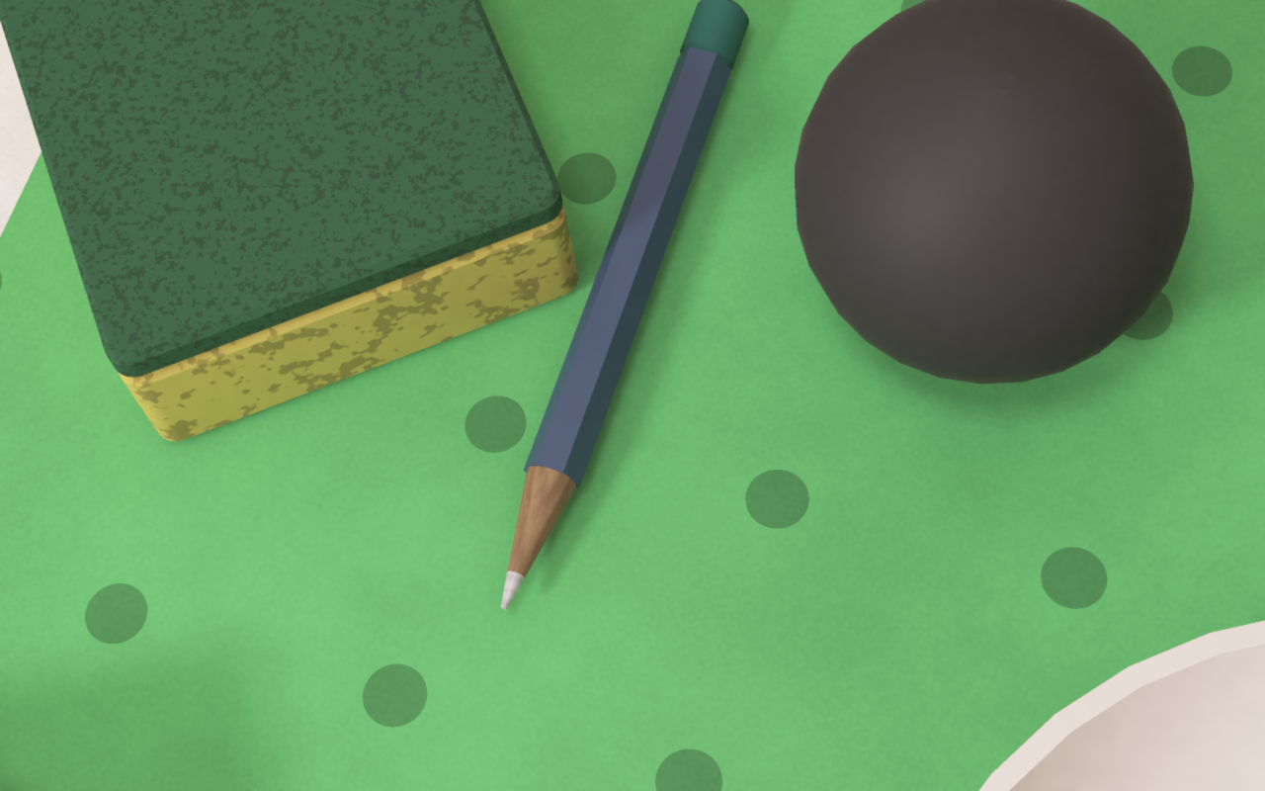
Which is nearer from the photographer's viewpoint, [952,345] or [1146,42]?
[952,345]

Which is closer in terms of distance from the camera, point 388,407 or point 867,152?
point 867,152

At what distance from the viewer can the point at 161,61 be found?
340 mm

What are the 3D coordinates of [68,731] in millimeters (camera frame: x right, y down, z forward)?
(-83, 49, 328)

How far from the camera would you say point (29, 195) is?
368 mm

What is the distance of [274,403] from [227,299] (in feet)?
0.092

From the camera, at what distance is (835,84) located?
1.027 feet

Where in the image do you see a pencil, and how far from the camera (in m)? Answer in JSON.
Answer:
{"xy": [625, 279], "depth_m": 0.343}

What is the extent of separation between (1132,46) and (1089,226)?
3.1 cm

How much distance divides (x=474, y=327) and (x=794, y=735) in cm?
8.1

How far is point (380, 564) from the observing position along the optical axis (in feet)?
1.101

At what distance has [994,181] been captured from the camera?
0.294 meters

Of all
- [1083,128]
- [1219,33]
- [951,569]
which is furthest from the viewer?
[1219,33]

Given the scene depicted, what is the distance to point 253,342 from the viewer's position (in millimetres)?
327

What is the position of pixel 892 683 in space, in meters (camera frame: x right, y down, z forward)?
(0.038, 0.042, 0.322)

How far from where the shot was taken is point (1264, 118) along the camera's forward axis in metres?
0.356

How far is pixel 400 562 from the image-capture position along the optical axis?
336 mm

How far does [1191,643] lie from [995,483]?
2.10 inches
